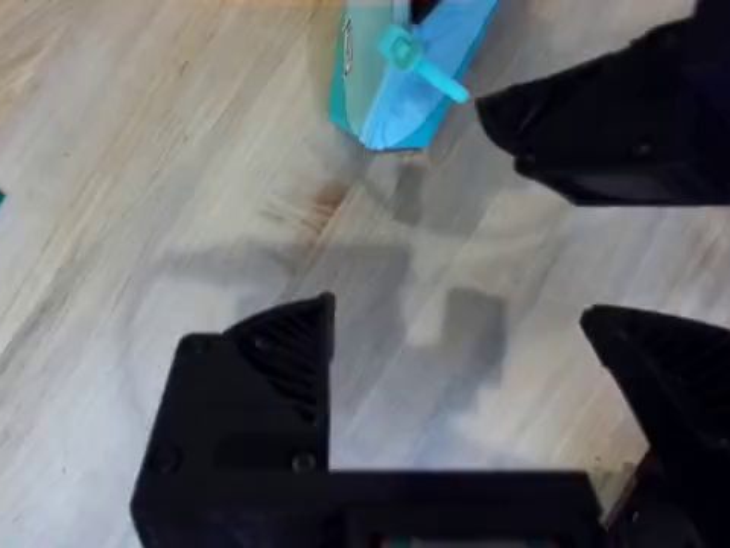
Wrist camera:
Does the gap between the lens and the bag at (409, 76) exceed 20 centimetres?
yes
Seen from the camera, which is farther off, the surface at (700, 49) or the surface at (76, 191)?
the surface at (76, 191)
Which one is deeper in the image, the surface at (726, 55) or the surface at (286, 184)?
the surface at (286, 184)
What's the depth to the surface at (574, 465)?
about 41 centimetres
